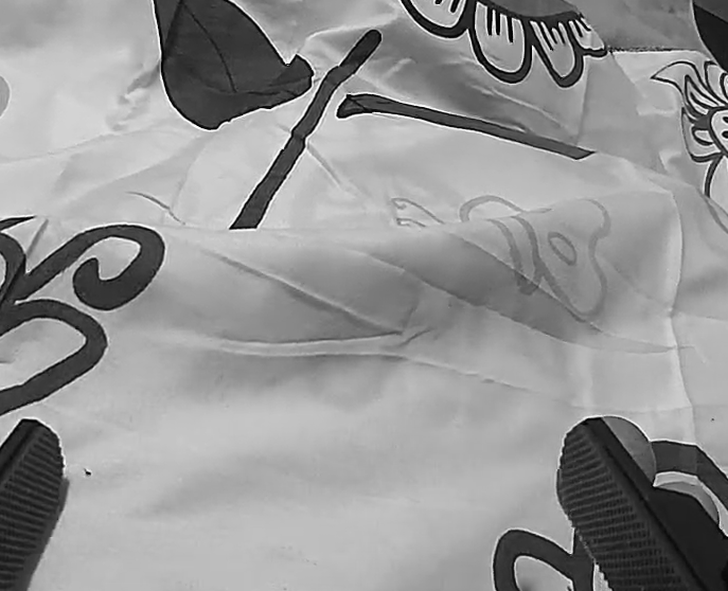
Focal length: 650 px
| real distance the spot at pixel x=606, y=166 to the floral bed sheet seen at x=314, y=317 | 19.2cm |
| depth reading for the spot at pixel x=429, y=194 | 22.8cm |
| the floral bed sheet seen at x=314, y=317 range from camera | 15.9cm |
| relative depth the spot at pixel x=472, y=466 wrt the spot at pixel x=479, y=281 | -2.5cm |
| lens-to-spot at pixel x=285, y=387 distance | 15.1cm |
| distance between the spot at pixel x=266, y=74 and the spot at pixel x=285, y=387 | 20.1cm |
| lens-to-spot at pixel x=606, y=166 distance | 28.8cm |
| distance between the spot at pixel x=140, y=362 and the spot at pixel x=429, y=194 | 12.5cm |
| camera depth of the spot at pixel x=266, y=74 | 30.3cm |
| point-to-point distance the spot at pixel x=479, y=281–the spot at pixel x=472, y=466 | 5.4cm |
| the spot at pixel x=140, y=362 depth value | 14.1cm |
